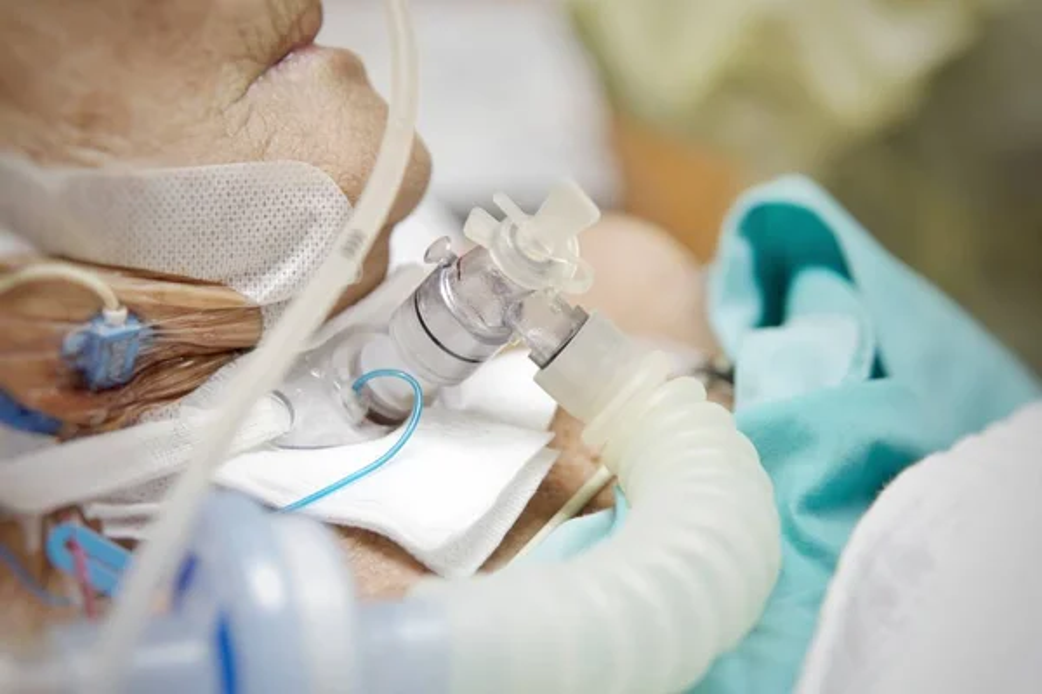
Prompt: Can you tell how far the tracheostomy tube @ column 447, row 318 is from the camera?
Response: about 16.0in

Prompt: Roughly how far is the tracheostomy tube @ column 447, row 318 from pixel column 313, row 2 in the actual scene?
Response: about 3.7in

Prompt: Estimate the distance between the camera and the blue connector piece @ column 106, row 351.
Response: about 14.7in

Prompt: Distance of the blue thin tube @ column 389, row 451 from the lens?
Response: about 16.2in

